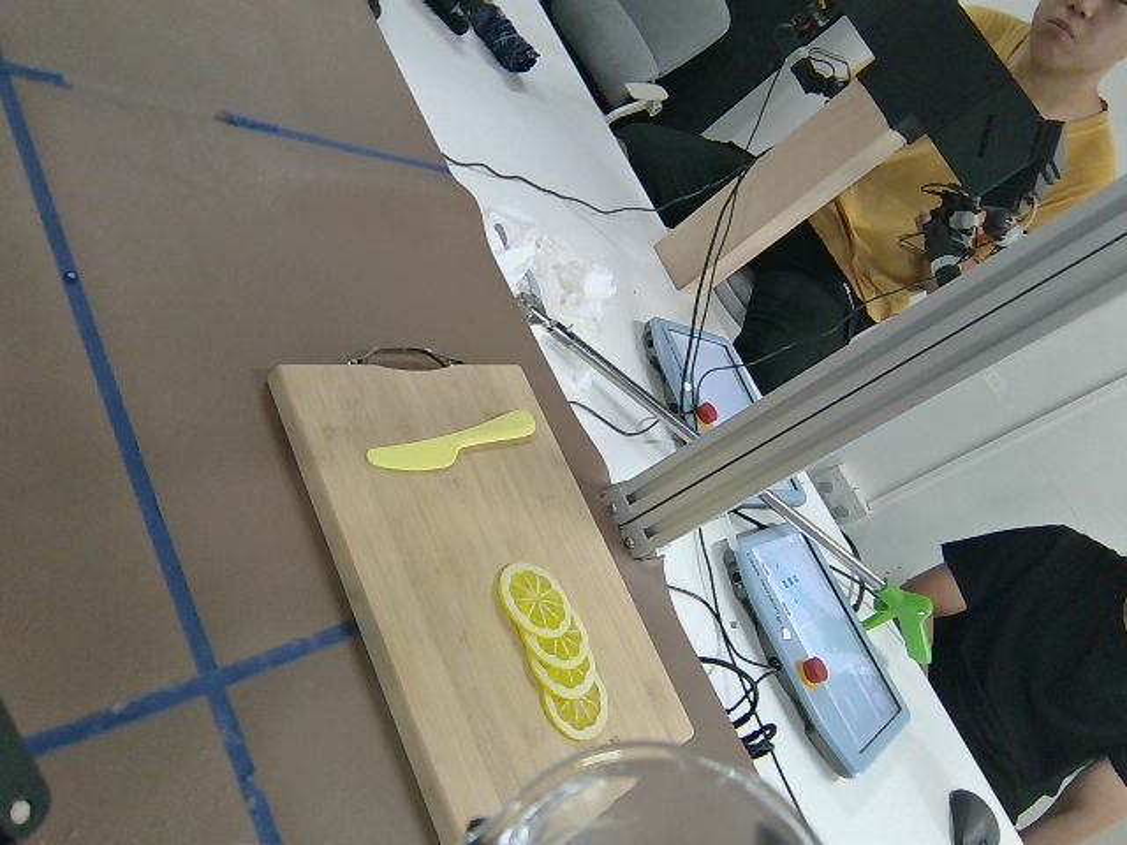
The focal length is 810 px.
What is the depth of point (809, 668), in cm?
94.1
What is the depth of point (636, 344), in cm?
115.2
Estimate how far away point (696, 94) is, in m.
2.489
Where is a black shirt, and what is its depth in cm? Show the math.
Position in the image: (1027, 676)
Edges: (1028, 529), (1028, 805)
Apparent size = 805 - 529 = 276 px
True size ~ 49.1 cm
Distance = focal length * true size / apparent size = 810 * 49.1 / 276 = 144.1 cm
